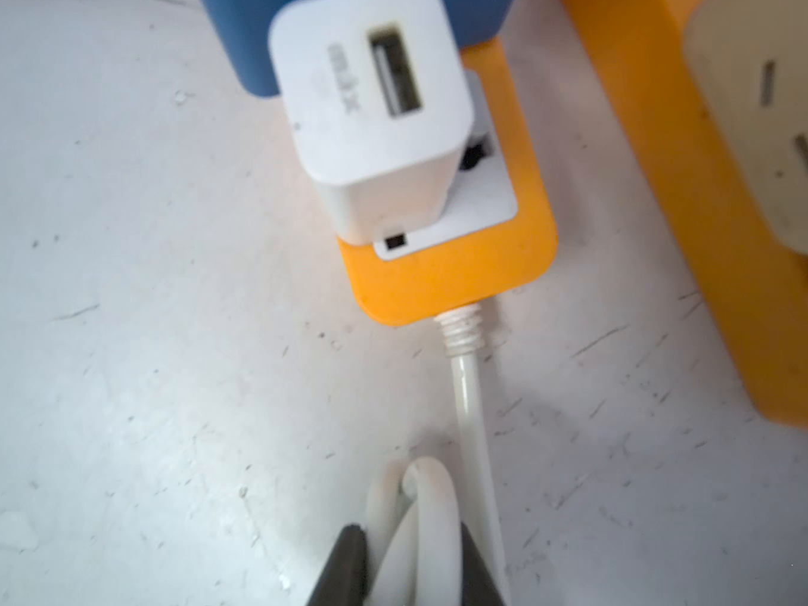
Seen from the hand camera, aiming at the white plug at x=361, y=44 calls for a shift up.
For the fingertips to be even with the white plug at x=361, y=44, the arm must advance 15 mm.
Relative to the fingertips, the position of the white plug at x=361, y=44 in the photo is higher.
